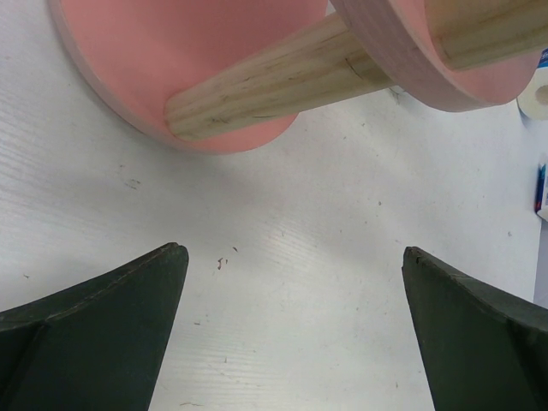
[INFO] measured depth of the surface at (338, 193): 36 cm.
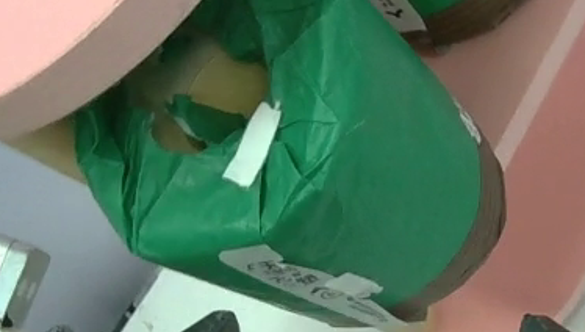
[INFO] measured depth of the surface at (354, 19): 20 cm.
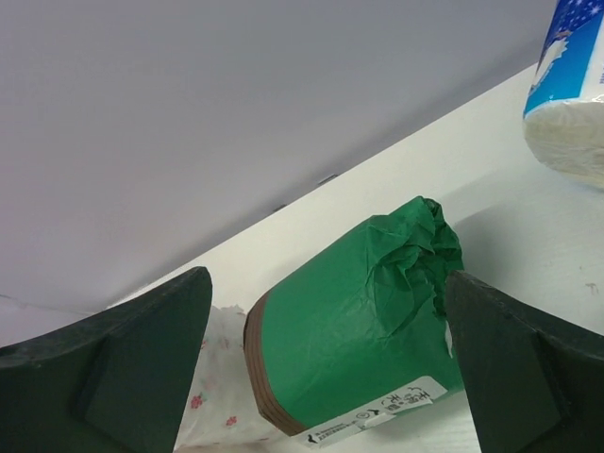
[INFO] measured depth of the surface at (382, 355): 20 cm.
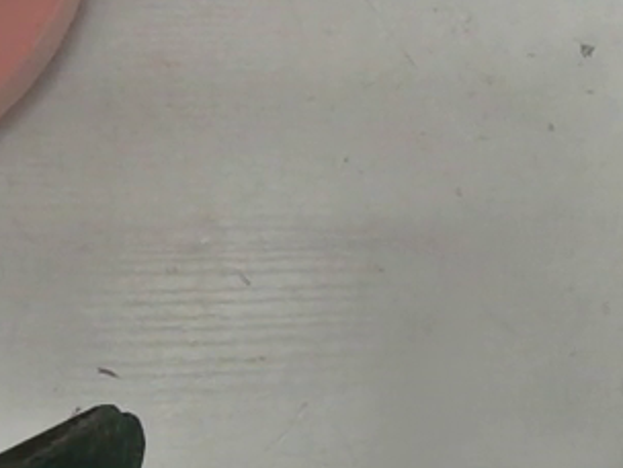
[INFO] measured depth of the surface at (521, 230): 28 cm.
